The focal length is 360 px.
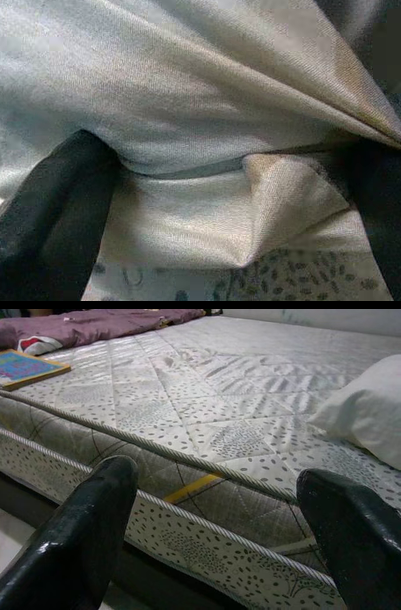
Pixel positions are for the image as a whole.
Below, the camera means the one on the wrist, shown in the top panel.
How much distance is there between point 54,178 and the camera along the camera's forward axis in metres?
0.067

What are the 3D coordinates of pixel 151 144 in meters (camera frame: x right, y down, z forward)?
(-0.012, -0.002, 0.084)

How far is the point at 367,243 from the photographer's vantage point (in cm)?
9.5

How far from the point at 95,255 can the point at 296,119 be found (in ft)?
0.177

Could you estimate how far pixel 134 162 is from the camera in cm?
8.9

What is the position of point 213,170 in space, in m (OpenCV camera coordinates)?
(0.003, 0.005, 0.091)

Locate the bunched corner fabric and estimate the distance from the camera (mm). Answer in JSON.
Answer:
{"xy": [213, 215], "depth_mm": 95}

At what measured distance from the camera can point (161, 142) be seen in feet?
0.275

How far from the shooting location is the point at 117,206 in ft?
0.326

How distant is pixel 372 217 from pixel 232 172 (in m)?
0.034

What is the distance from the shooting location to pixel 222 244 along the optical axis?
3.64 inches

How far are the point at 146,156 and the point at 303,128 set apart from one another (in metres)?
0.037

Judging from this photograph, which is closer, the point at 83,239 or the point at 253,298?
the point at 83,239

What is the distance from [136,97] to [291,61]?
3.2 cm

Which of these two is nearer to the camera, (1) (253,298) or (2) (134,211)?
(2) (134,211)

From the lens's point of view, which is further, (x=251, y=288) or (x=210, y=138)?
(x=251, y=288)

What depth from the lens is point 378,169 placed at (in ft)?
0.261

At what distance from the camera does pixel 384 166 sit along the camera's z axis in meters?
0.078
